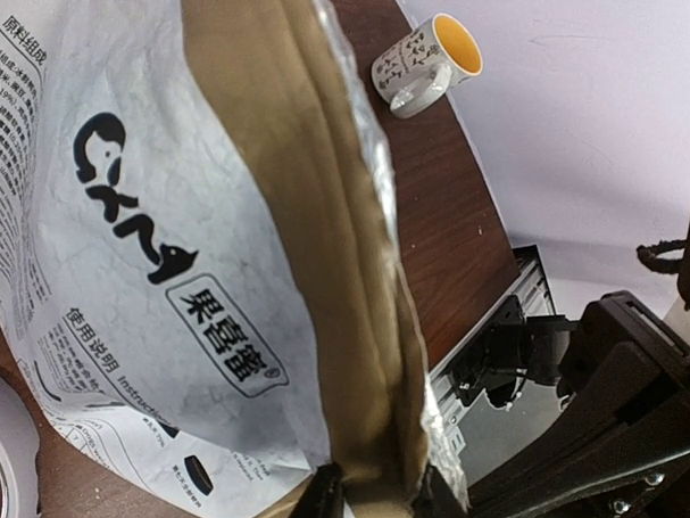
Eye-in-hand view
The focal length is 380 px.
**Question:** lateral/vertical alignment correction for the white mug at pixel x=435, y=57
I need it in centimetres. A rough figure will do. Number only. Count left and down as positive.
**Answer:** (-6, -16)

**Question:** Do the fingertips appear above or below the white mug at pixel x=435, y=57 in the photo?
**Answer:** below

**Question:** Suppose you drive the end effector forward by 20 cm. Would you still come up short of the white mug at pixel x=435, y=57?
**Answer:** yes

